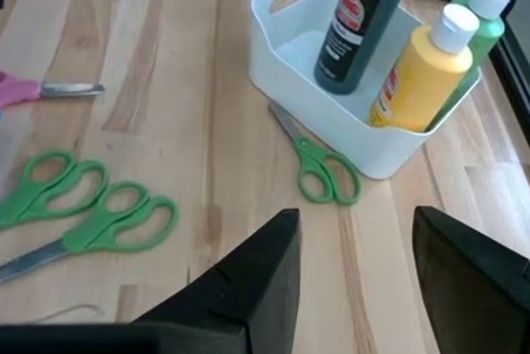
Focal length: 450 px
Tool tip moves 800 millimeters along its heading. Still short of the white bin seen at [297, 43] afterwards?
No.
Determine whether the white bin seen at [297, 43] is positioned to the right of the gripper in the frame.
No.
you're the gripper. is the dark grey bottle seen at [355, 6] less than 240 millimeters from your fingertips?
No.
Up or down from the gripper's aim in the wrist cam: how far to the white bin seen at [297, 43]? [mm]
3 up
